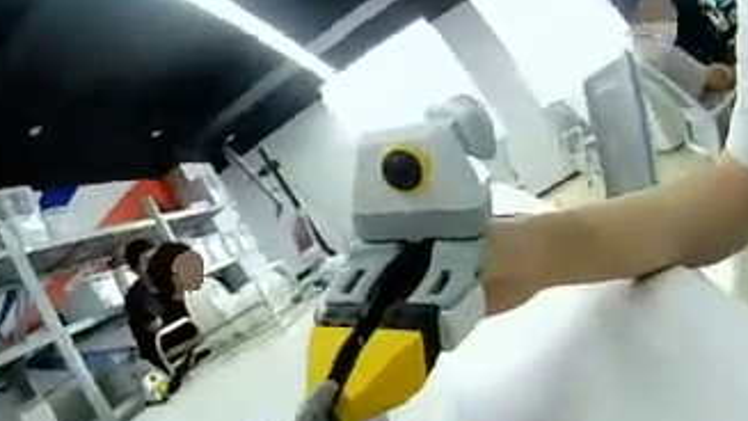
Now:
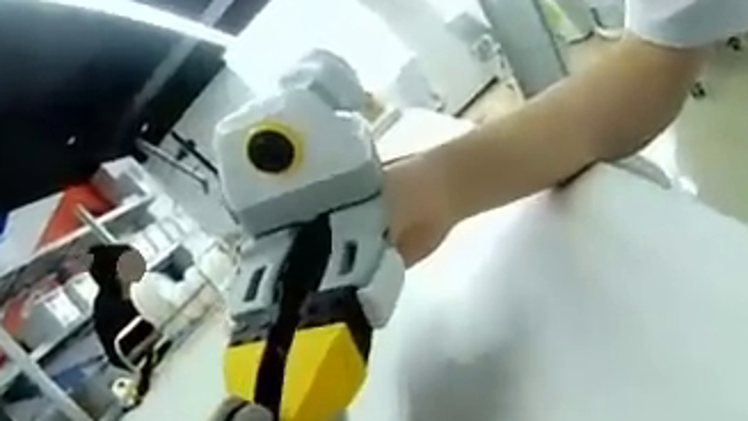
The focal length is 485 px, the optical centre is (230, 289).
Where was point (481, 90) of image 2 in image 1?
[561, 180]
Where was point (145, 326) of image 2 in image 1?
[190, 328]
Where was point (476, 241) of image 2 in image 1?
[552, 311]
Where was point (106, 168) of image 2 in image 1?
[183, 168]
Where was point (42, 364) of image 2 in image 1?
[75, 340]
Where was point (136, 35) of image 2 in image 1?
[243, 47]
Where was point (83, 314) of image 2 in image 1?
[124, 303]
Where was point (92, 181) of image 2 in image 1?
[166, 178]
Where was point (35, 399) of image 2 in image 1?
[58, 371]
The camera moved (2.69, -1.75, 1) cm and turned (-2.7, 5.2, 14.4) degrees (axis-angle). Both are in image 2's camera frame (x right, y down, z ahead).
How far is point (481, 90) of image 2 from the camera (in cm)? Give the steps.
Match in image 1: (561, 180)
Lens distortion: too large to triangulate
Estimated depth ≈ 461.5 cm
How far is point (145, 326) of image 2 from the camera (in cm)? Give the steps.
Match in image 1: (190, 328)
Lens distortion: small
With the camera's turn undone = (190, 328) rotated by (2.7, -5.2, -14.4) degrees = (154, 320)
Shift in x = 154 - 145 = 9 px, too small to triangulate
Estimated depth ≈ 162.8 cm
